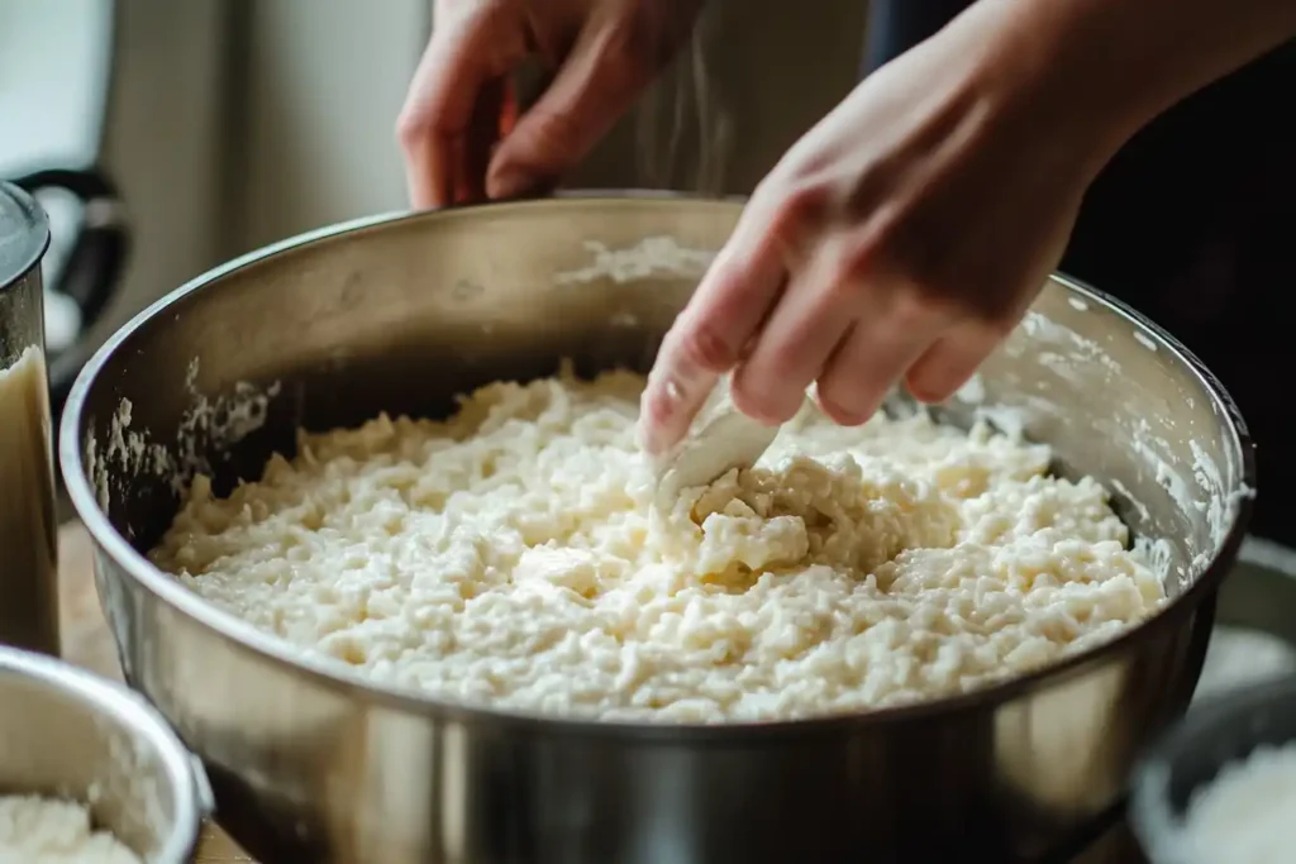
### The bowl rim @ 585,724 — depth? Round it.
Roughly 0.74 m from the viewpoint.

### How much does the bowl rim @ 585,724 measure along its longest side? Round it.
Maybe 0.41 m.

